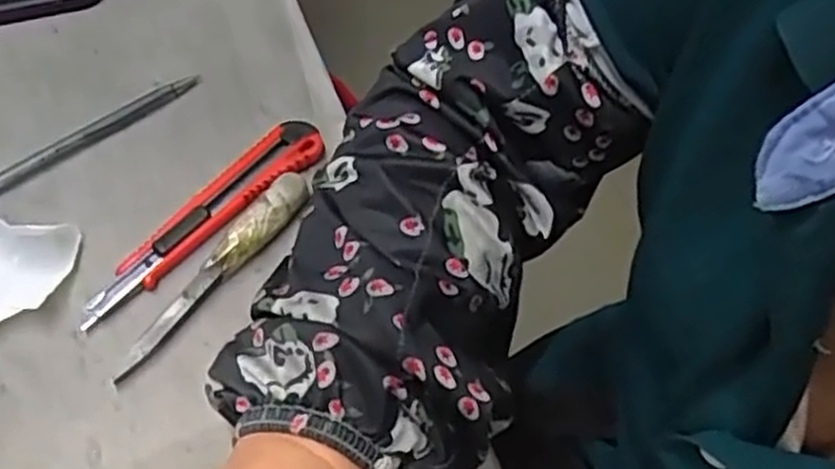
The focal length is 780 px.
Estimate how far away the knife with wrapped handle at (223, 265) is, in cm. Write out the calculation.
Edge pixels: (310, 184), (112, 382)
True size parallel to the image plane ~ 12.0 cm
Size in the image = sqrt((310 - 112)**2 + (382 - 184)**2) = 280 px
Distance from the camera = focal length * true size / size in the image = 780 * 12.0 / 280 = 33.4 cm
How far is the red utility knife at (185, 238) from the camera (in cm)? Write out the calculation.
Edge pixels: (84, 309), (317, 127)
True size parallel to the image plane ~ 13.3 cm
Size in the image = sqrt((317 - 84)**2 + (309 - 127)**2) = 296 px
Distance from the camera = focal length * true size / size in the image = 780 * 13.3 / 296 = 35.0 cm
